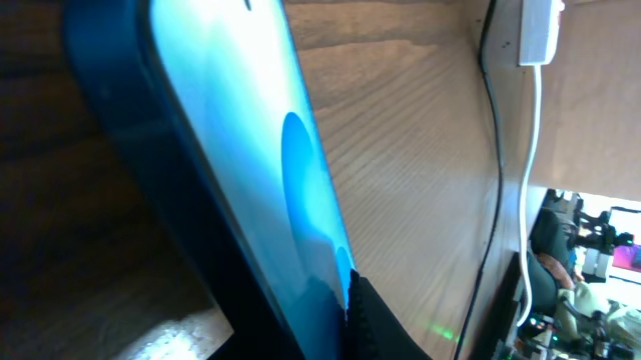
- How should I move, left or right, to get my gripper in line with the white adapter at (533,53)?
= right
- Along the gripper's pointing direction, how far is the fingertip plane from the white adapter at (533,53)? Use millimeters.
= 274
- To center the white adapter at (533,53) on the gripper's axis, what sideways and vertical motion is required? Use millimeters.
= right: 210, then up: 45
